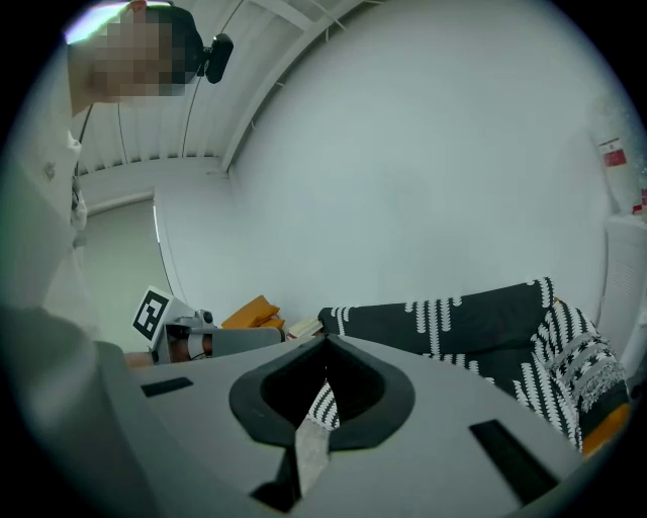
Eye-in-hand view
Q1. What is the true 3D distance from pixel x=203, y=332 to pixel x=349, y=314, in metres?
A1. 1.056 metres

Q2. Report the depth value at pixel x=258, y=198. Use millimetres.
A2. 1518 millimetres

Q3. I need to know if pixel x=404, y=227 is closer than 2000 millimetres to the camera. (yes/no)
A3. yes

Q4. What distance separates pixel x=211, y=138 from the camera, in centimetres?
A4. 131.0 centimetres

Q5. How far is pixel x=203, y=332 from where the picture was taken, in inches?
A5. 5.2 inches

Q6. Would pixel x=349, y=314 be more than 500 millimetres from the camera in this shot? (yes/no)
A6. yes

